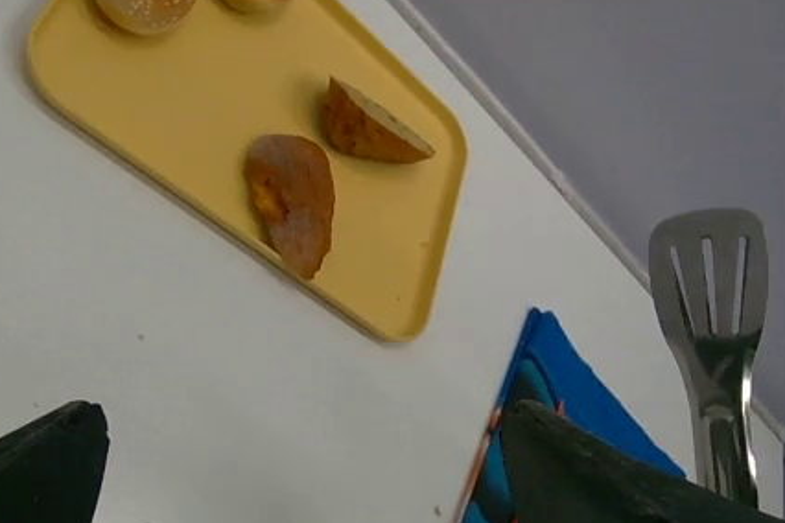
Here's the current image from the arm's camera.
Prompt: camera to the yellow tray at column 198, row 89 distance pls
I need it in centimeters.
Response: 43.8

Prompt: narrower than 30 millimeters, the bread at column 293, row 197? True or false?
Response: false

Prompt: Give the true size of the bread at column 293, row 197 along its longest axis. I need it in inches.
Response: 3.4

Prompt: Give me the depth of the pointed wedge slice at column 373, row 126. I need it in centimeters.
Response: 47.8

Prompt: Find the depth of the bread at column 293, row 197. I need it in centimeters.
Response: 43.6

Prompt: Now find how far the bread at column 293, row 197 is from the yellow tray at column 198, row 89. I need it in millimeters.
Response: 89

